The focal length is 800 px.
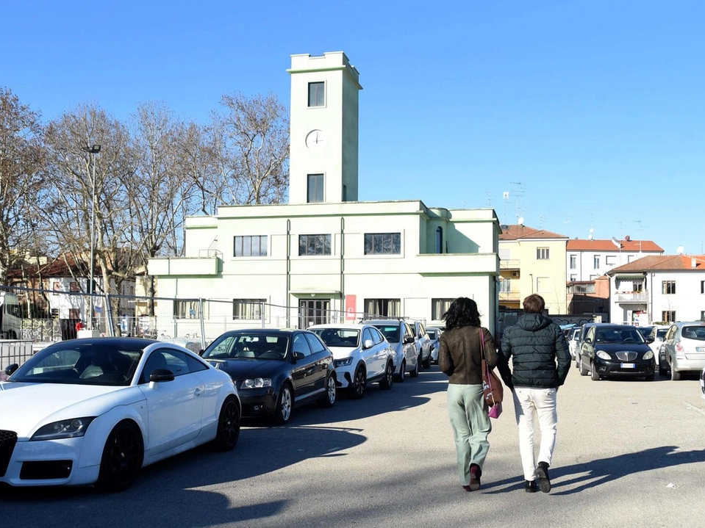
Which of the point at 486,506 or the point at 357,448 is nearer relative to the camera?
the point at 486,506

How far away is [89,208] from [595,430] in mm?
47106

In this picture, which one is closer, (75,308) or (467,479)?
(467,479)

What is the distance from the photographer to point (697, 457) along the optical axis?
9.57 m

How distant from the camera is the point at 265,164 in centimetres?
6092

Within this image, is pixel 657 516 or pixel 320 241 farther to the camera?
pixel 320 241

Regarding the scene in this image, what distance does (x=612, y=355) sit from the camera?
72.2 ft

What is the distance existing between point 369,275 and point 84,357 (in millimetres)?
39565

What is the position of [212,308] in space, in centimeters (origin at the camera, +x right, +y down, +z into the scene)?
(-352, 111, 2011)

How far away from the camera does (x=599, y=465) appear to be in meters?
9.10

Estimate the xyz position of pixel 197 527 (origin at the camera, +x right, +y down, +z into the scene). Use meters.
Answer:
(-1.22, 2.07, 6.27)

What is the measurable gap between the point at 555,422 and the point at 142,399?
159 inches

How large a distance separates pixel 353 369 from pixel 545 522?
1023 centimetres

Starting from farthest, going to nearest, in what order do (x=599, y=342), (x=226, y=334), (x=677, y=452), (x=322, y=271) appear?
(x=322, y=271)
(x=599, y=342)
(x=226, y=334)
(x=677, y=452)

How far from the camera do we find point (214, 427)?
9597 mm

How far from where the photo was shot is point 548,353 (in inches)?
297

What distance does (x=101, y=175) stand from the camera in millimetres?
52492

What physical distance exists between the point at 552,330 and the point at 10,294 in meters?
8.08

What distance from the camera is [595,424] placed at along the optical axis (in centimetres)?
1282

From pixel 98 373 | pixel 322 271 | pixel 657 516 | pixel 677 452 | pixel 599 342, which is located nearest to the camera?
pixel 657 516

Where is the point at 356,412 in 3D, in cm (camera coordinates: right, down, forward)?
(8, 268, 1445)

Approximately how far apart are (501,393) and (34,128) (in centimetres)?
4449

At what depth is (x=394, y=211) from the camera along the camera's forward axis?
47.7 m
